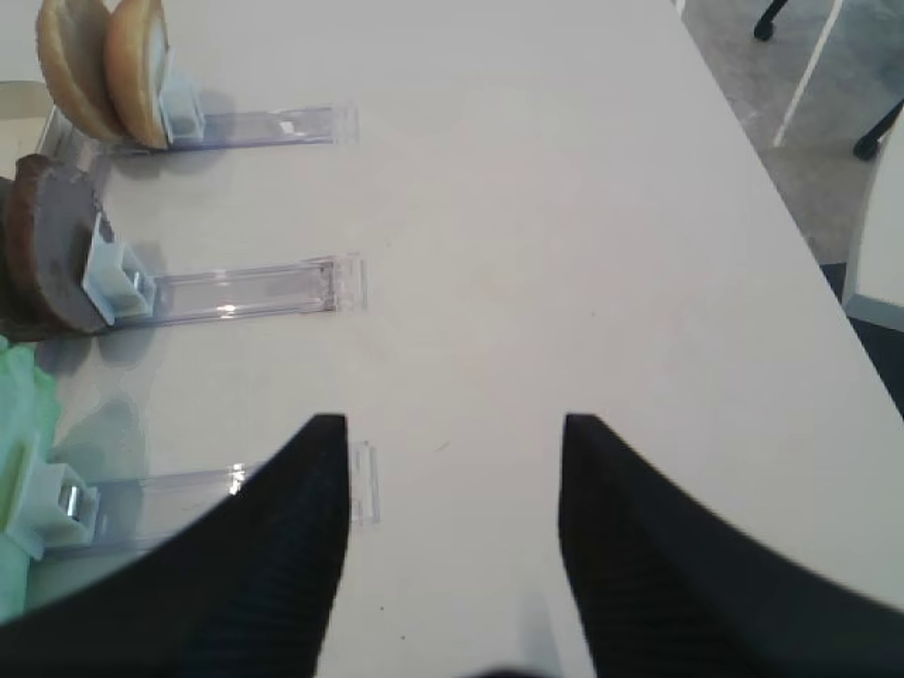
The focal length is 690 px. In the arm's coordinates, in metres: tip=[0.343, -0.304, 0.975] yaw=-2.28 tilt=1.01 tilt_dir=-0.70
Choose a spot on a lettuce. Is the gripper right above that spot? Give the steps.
Lettuce: at (21, 411)
Where the gripper would land: (458, 672)
Gap right in the image ≈ -0.182 m
Gap up in the image ≈ 0.088 m
Image right, in the arm's axes = (cos(yaw), sin(yaw)) = (cos(-2.28), sin(-2.28)) = (-0.651, -0.759)
Image up, in the arm's axes = (-sin(yaw), cos(yaw)) = (0.759, -0.651)
Move = gap right × image right + gap up × image up = -0.182 × (-0.651, -0.759) + 0.088 × (0.759, -0.651) = (0.185, 0.081) m
Goal = tip + move = (0.343, -0.304) + (0.185, 0.081) = (0.528, -0.223) m
Length of the move = √(0.185² + 0.081²) = 0.202 m
Lined up (within 0.02 m)? 0.202 ≥ 0.02, so no
